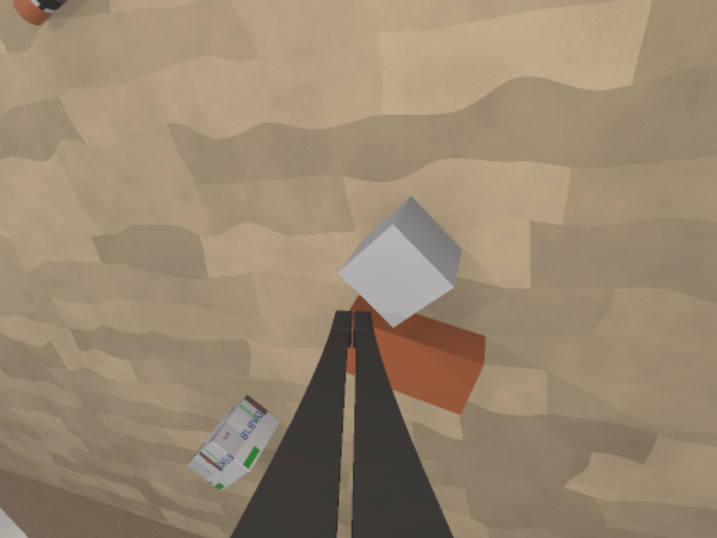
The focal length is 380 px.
[request] Compute the depth of the block @ [426, 357] in camera coordinates.
1: 4 in 2: 41 in 3: 9 in 4: 19 in
[reply] 3
[request] In terms of distance from the camera, does pixel [534, 34] exceed pixel [654, 290]?
1: Yes 2: No
[reply] 2
[request] Would you say pixel [542, 346] is behind the box @ [234, 444], depth-wise, from the camera's view?
1: No 2: Yes
[reply] 1
